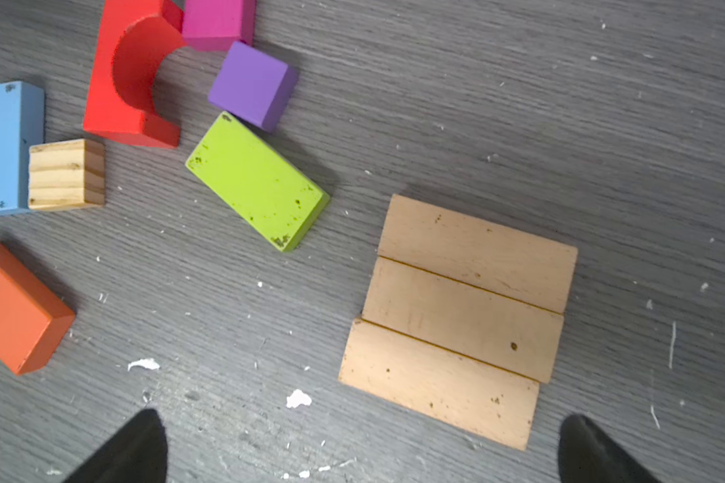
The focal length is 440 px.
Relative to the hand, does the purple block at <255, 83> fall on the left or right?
left

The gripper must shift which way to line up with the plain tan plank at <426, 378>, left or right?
right

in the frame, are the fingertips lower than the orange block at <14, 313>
yes

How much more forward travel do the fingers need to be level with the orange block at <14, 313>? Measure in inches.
3.8 inches

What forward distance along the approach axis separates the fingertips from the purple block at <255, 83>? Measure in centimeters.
13.4 centimeters

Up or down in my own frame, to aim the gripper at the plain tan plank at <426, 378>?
down

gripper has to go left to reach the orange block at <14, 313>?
yes

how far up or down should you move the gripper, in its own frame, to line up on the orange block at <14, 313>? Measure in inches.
down 2.1 inches

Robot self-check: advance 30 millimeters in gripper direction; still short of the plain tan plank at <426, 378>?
yes

